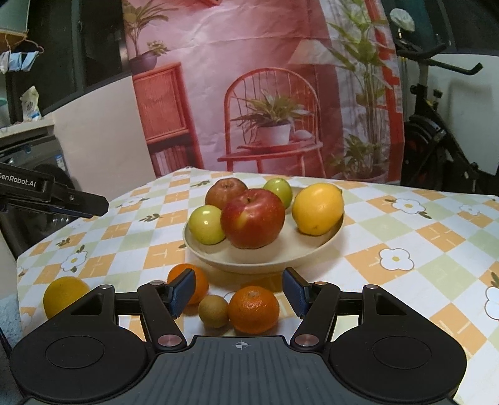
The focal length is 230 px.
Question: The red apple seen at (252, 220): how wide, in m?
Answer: Around 0.068 m, I'd say.

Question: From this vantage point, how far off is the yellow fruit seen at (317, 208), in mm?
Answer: Roughly 234 mm.

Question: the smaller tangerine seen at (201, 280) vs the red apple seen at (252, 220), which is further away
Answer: The red apple is further.

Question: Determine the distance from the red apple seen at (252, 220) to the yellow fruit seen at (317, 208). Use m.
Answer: Best guess: 0.072 m.

